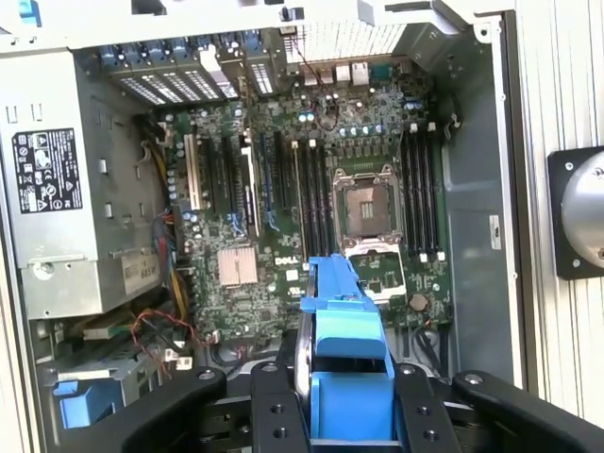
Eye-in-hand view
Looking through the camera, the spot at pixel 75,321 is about 34.3 centimeters away.
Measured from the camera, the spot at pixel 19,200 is 29.4 centimeters away.
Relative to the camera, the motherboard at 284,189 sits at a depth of 43.4 centimeters.
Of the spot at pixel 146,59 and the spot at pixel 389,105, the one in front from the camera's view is the spot at pixel 146,59.
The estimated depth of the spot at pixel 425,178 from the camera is 43.3 centimeters.
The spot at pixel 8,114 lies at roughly 28.8 centimeters from the camera.
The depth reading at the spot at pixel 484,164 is 32.8 centimeters.
